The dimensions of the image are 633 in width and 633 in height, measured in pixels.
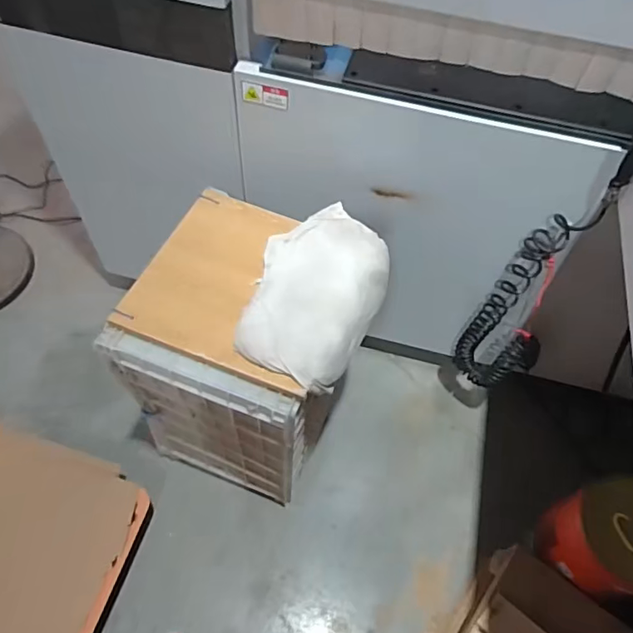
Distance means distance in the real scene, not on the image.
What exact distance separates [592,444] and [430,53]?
1.192 metres

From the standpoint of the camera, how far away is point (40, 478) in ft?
4.671

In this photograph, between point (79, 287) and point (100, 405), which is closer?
point (100, 405)

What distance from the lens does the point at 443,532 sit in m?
1.361

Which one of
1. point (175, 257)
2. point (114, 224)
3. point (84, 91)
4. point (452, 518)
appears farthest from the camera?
point (114, 224)

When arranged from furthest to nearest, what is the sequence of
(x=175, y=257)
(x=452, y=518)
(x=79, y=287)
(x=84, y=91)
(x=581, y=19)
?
(x=79, y=287), (x=452, y=518), (x=84, y=91), (x=175, y=257), (x=581, y=19)

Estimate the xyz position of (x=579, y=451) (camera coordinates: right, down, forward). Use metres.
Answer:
(0.789, 0.406, 1.519)

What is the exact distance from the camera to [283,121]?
1058 mm

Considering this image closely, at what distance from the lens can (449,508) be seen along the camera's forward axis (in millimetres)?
1390

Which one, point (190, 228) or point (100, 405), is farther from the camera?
point (100, 405)

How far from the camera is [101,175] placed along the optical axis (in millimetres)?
1391

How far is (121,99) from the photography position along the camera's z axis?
1.315 metres

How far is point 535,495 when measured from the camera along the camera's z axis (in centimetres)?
158.2

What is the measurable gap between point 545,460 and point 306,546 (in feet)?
2.611

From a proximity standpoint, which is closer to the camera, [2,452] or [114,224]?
[2,452]

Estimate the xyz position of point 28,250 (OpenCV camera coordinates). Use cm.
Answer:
(-97.1, -21.9, 176.2)

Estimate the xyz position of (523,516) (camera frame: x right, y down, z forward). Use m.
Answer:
(0.653, 0.631, 1.595)

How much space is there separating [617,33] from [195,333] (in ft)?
2.845

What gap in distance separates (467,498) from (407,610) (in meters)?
0.327

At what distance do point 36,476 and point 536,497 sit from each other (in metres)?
1.467

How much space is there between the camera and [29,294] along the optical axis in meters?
1.734

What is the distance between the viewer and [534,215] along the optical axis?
109.2cm

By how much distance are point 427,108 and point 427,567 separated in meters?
1.107
